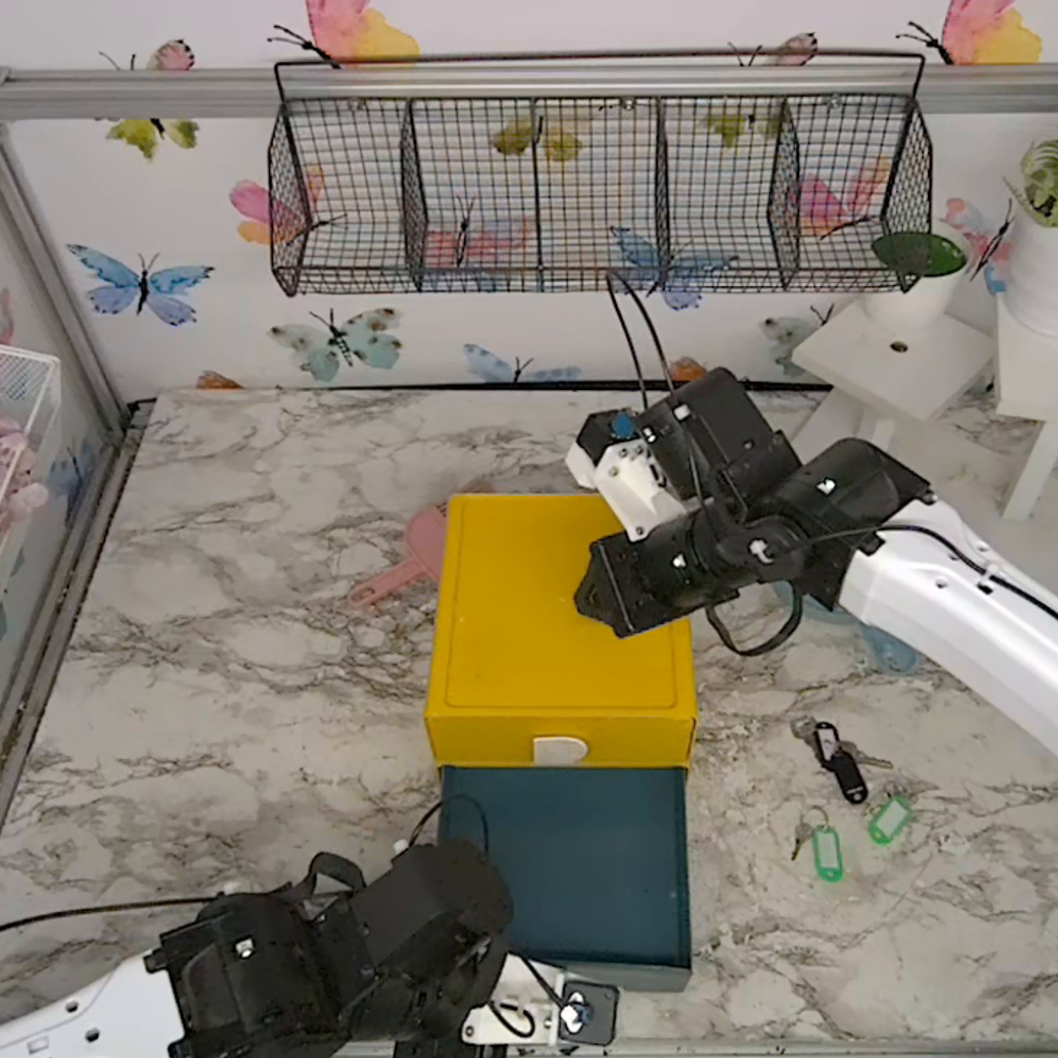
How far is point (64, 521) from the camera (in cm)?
119.6
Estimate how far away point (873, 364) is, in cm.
106.3
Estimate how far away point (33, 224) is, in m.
1.054
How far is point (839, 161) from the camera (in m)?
0.987
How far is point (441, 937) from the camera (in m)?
0.558
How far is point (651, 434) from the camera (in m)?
0.642
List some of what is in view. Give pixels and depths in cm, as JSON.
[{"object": "key with black tag", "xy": [847, 765], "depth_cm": 95.9}, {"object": "yellow plastic drawer box", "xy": [532, 677], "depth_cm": 76.3}, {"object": "white stepped plant stand", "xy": [1051, 386], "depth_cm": 94.0}, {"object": "blue plastic dustpan", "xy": [899, 662], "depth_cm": 100.7}, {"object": "small white pot green plant", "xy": [917, 268], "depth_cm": 103.6}]
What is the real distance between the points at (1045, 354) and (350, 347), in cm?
72.6
